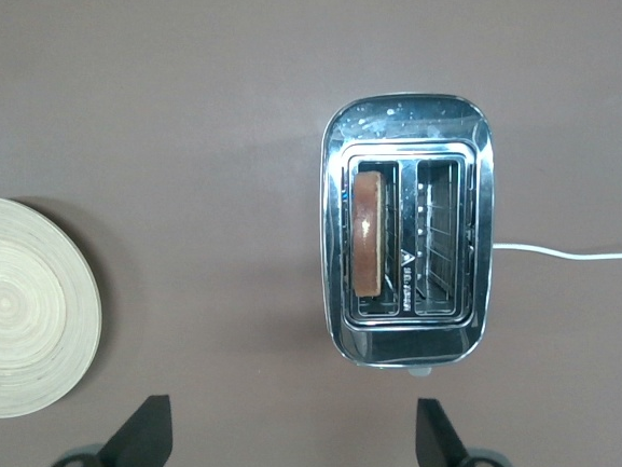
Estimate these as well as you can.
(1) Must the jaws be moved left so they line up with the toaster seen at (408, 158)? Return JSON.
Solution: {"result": false}
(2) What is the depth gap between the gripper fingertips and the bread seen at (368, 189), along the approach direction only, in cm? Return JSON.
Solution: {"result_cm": 17.8}
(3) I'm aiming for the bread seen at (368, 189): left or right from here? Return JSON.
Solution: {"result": "right"}
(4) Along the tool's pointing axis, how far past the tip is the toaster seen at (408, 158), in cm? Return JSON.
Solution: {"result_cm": 21.1}
